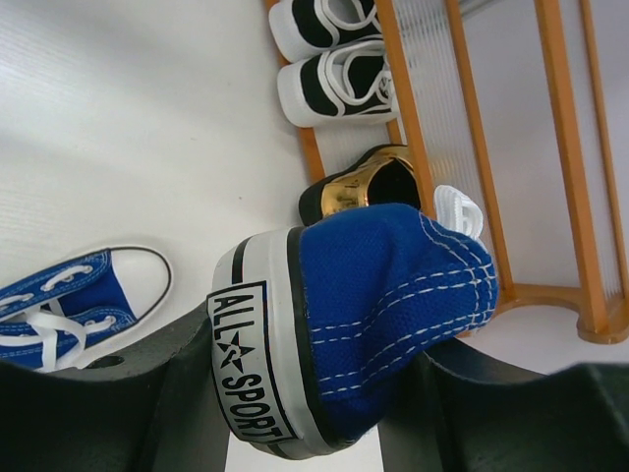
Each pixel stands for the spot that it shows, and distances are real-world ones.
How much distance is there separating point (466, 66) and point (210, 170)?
1.124ft

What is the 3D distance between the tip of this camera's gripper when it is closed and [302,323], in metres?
0.05

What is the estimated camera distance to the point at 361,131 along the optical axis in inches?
22.64

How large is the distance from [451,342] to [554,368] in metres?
0.49

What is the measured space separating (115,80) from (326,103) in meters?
0.22

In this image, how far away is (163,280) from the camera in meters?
0.38

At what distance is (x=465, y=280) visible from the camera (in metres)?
0.10

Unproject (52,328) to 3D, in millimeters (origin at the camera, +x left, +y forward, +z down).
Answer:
(206, 300, 71)

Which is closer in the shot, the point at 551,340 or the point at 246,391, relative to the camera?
the point at 246,391

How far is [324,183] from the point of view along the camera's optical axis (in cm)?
47.3

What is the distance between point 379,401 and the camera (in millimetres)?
94

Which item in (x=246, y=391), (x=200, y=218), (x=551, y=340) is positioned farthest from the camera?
(x=551, y=340)

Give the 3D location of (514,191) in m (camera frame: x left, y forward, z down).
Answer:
(-0.283, 0.542, -0.068)

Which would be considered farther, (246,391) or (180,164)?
(180,164)

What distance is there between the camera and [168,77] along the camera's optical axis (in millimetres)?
421

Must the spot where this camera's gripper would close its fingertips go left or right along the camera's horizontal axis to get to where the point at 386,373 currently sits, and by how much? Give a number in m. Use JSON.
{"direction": "right", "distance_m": 0.021}

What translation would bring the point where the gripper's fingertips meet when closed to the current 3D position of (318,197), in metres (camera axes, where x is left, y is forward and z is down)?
(-0.009, 0.313, -0.071)

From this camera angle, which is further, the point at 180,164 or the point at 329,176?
the point at 329,176

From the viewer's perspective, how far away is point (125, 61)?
1.299 feet

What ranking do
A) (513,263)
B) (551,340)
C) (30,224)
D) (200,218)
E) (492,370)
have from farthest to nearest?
1. (513,263)
2. (551,340)
3. (200,218)
4. (30,224)
5. (492,370)

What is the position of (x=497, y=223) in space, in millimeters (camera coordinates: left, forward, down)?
(-247, 517, -21)

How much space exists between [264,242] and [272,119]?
41.7 cm

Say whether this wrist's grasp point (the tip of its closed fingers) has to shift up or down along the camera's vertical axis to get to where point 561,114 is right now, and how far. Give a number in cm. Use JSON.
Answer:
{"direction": "up", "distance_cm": 13.1}

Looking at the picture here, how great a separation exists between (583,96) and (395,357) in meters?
0.41

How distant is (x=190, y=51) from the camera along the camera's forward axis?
436mm

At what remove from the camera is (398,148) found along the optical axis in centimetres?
56.5

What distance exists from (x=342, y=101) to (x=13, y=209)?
1.129 ft
